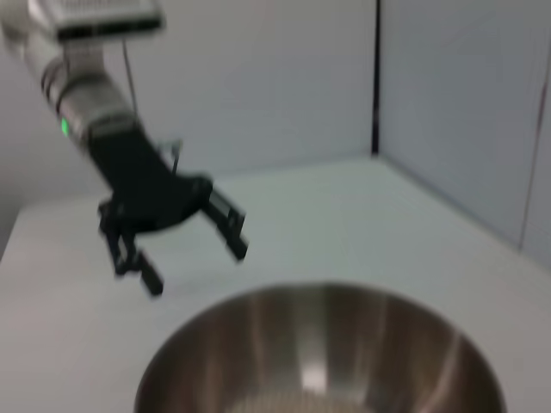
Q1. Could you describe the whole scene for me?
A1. A robot arm with a black two-fingered gripper reaches down from the upper left over a white surface. A shiny metal bowl sits in the foreground, cut off by the bottom of the picture. Plain pale walls or panels stand behind, and the image is a bit blurry.

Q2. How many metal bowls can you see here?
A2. Just one.

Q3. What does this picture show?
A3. It shows a robot arm with a dark gripper above a white surface, with a shiny metal bowl in the foreground.

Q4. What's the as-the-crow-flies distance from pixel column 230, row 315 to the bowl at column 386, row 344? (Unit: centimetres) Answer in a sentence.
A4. Pixel column 230, row 315 and the bowl at column 386, row 344 sit about 12.0 cm from each other.

